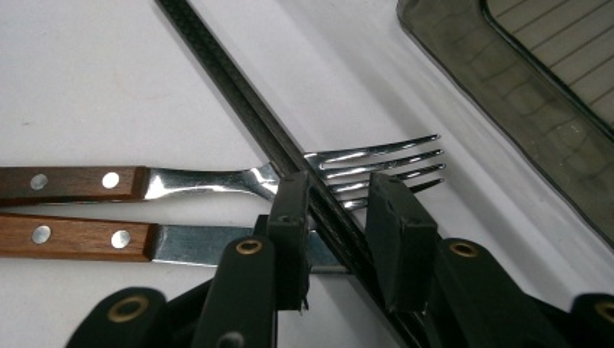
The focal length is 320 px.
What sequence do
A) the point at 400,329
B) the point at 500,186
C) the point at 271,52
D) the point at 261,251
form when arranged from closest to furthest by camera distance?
1. the point at 261,251
2. the point at 400,329
3. the point at 500,186
4. the point at 271,52

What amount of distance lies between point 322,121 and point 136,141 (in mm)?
76

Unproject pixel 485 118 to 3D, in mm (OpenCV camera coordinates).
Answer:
(71, -22, 124)

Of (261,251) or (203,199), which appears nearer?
(261,251)

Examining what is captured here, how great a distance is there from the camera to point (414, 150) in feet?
0.395

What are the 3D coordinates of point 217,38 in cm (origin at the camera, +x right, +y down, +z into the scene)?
(-4.1, -6.2, 14.4)

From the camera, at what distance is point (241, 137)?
0.415ft

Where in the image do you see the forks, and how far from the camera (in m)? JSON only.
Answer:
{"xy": [219, 180], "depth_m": 0.116}

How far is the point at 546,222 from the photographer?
110 millimetres

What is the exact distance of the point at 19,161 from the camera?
0.128 meters

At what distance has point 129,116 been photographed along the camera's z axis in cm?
13.2

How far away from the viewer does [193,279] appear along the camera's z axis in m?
0.109

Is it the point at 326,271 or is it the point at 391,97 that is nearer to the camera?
the point at 326,271

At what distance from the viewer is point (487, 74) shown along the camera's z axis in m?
0.111

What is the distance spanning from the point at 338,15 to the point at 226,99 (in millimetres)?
65

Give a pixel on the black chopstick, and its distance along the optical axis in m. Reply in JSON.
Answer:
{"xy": [239, 94], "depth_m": 0.132}

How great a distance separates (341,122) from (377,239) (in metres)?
0.058

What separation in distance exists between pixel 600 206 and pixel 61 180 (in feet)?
0.601

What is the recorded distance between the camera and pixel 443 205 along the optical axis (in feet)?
0.374
